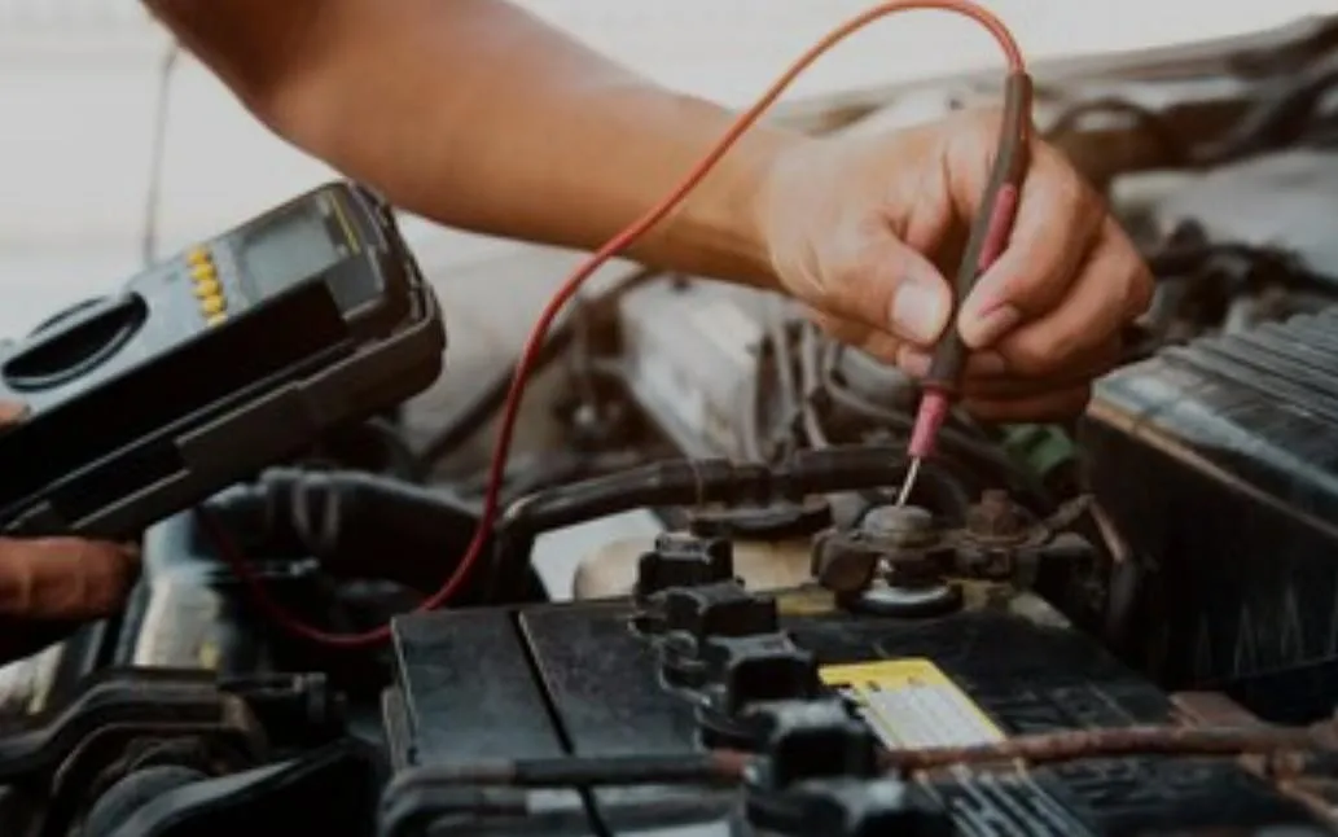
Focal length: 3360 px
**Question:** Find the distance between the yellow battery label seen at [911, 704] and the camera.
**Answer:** 1.082 metres, roughly.

